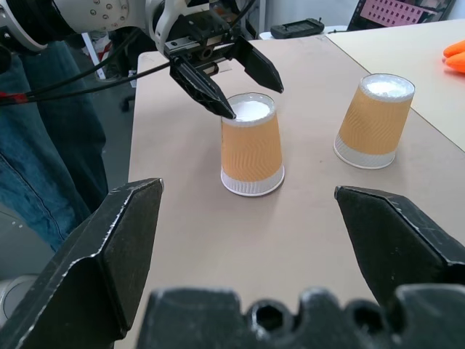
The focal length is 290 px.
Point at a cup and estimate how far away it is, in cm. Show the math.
Position in the image: (252, 169)
Edges: (252, 93), (252, 195)
Size in pixels = 195 - 93 = 102 px
Real size: about 10.3 cm
Distance from the camera = focal length * real size / size in pixels = 290 * 10.3 / 102 = 29.3 cm
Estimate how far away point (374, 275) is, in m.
0.08
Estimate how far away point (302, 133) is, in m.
0.38
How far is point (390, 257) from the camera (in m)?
0.07
